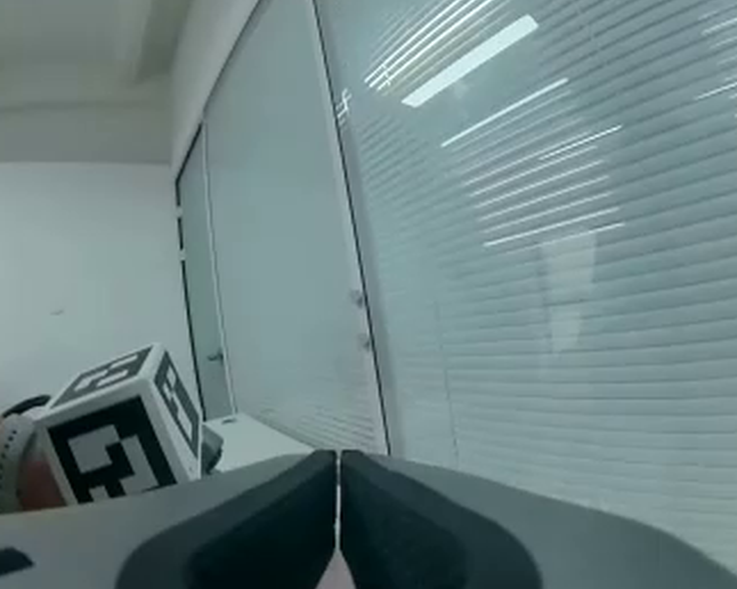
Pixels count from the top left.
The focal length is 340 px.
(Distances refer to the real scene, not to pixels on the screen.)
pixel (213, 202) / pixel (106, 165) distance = 1374 millimeters
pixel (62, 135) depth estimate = 1857 millimeters
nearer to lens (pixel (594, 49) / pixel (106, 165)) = pixel (594, 49)
